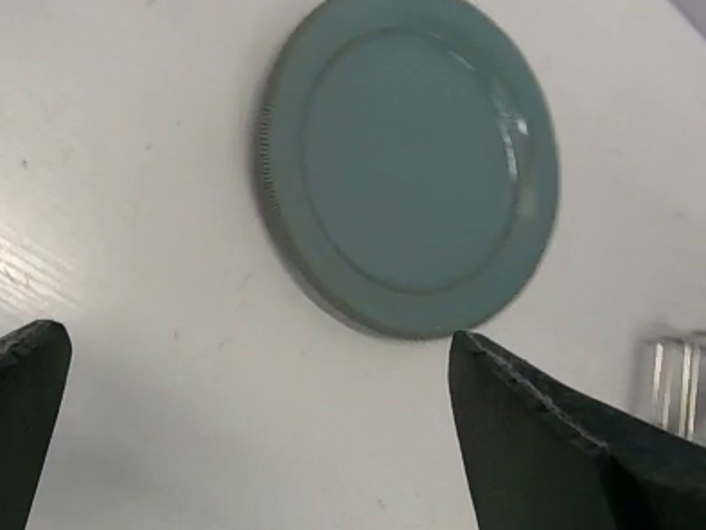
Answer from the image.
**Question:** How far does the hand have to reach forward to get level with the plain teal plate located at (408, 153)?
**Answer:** about 24.2 centimetres

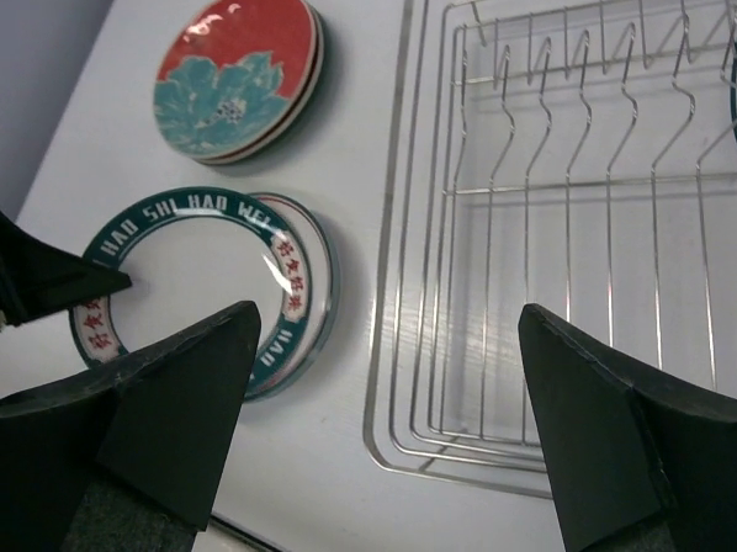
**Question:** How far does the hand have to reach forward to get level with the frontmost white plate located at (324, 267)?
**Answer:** about 18.0 centimetres

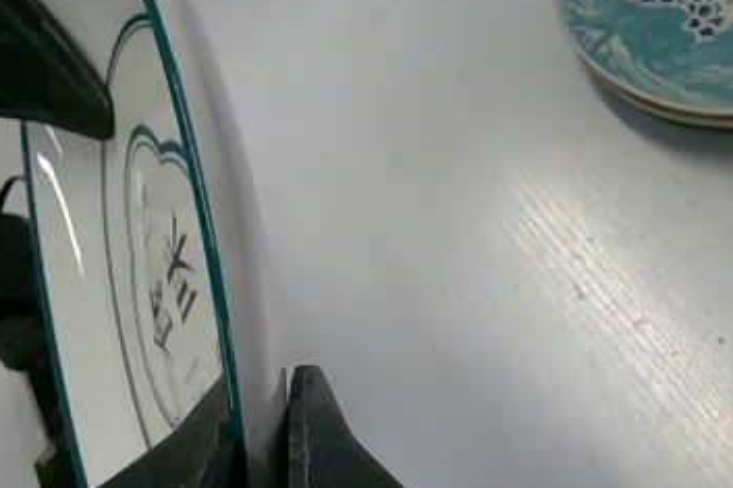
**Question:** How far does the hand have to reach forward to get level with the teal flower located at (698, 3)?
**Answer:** about 31.3 centimetres

